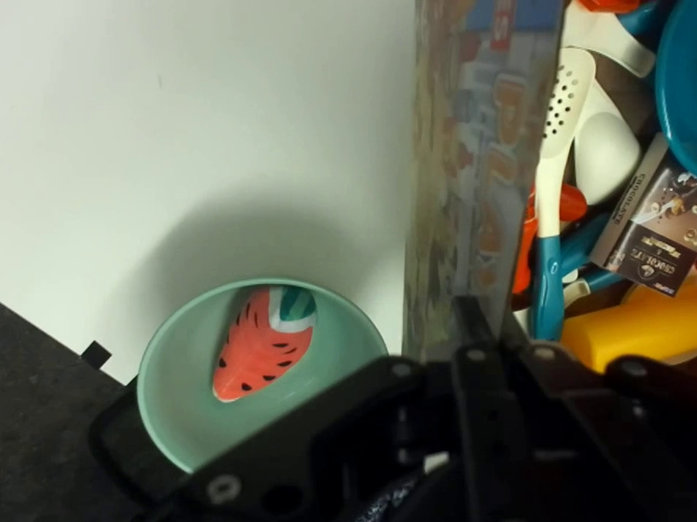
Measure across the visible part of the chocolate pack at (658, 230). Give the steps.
Real size ≈ 6.1 cm
Endpoints: (631, 280), (690, 174)
Size in pixels = √((690 − 631)² + (280 − 174)²) = 121 px
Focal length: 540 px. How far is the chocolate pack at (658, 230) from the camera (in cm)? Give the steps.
Depth = focal length × real size / size in pixels = 540 × 6.1 / 121 = 27.2 cm
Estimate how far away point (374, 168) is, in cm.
40.8
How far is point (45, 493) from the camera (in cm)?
134.0
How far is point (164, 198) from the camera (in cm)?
38.9
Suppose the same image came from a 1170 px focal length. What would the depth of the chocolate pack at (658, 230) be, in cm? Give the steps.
Depth = focal length × real size / size in pixels = 1170 × 6.1 / 121 = 59.0 cm
